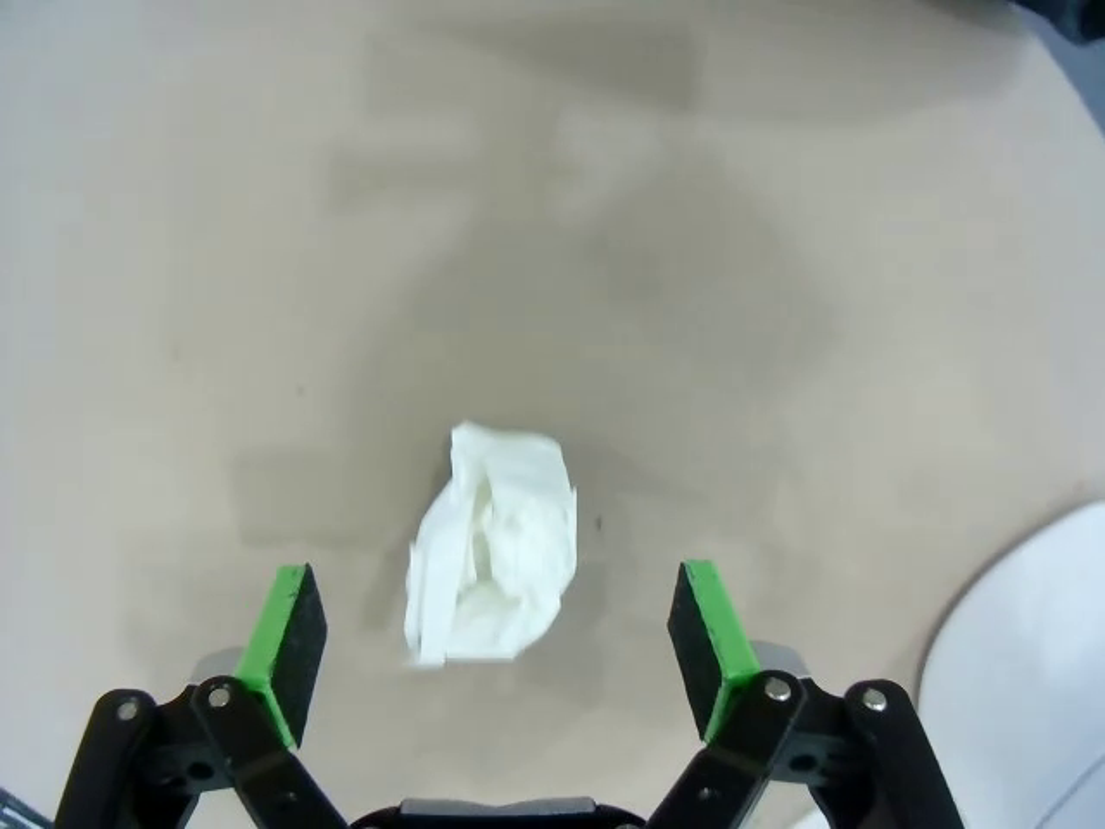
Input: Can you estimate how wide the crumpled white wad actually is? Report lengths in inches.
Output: ~1.6 inches
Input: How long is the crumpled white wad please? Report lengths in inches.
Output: ~2.4 inches
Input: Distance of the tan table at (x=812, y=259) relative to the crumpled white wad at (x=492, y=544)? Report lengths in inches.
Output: ~4.3 inches
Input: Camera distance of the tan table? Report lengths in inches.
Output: ~5.8 inches
